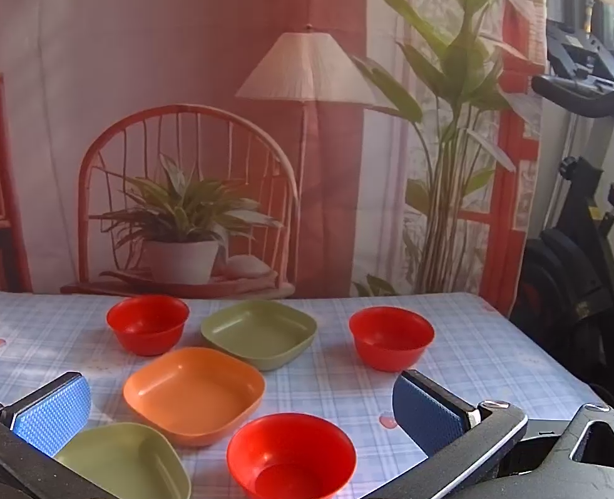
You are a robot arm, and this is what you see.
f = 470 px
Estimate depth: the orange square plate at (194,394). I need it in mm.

Somewhere near 537 millimetres.

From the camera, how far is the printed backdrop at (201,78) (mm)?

Maybe 756 millimetres.

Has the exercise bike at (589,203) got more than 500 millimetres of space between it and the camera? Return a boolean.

True

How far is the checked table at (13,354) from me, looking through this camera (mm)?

The checked table at (13,354) sits about 573 millimetres away.

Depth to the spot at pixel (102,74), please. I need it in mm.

Roughly 727 millimetres.

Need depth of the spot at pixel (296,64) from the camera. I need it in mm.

Estimated at 771 millimetres.

